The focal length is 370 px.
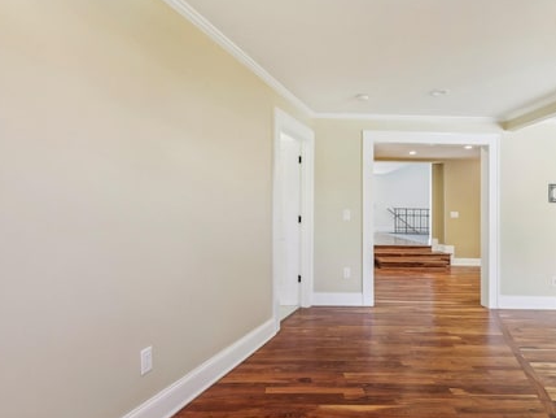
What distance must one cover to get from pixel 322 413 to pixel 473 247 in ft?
23.3

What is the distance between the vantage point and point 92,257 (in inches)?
63.4

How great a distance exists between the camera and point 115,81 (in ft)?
5.58

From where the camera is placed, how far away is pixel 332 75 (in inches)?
121

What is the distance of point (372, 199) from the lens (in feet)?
14.8

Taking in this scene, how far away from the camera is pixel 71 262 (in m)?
1.52

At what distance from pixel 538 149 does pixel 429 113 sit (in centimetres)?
143

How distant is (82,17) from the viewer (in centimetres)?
154

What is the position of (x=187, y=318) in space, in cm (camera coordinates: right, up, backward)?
(-54, -66, -223)

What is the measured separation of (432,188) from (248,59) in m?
7.24

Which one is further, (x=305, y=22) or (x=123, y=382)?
(x=305, y=22)

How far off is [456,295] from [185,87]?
4609 mm

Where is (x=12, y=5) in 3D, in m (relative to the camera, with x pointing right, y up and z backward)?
(-0.89, 0.69, -1.28)

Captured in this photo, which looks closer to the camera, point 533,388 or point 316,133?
point 533,388

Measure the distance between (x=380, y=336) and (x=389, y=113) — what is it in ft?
8.25

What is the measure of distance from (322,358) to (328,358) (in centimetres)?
5

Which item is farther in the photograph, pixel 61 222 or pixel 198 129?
pixel 198 129

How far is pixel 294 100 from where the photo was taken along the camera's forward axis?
3845 mm

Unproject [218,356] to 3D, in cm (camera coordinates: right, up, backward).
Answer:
(-41, -102, -256)

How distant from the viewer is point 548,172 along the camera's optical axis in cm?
427

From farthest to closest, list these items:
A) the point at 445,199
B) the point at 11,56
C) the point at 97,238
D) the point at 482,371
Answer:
1. the point at 445,199
2. the point at 482,371
3. the point at 97,238
4. the point at 11,56

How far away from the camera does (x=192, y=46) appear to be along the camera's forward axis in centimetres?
223

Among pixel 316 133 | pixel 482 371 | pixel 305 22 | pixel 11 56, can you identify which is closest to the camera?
pixel 11 56
